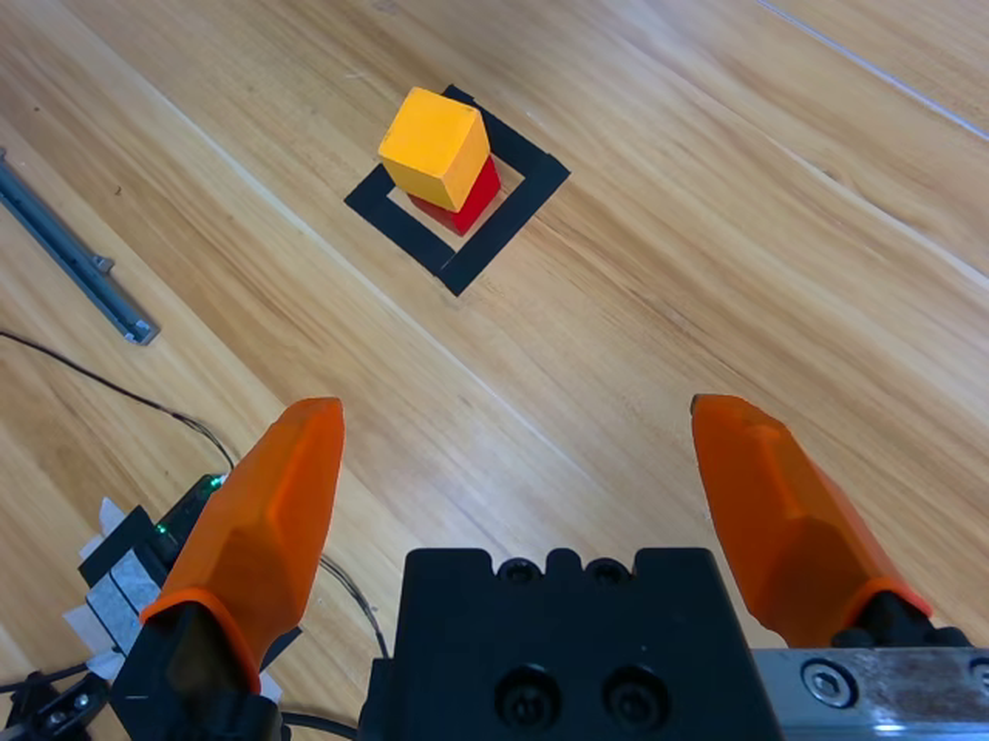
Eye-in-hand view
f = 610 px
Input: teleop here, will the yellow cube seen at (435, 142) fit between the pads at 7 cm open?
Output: yep
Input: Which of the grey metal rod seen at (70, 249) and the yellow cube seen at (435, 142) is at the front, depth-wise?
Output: yellow cube
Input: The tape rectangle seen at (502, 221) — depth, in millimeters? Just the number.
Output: 367
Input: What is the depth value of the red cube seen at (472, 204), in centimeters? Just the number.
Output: 35
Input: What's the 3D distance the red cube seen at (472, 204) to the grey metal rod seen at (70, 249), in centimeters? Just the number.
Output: 27
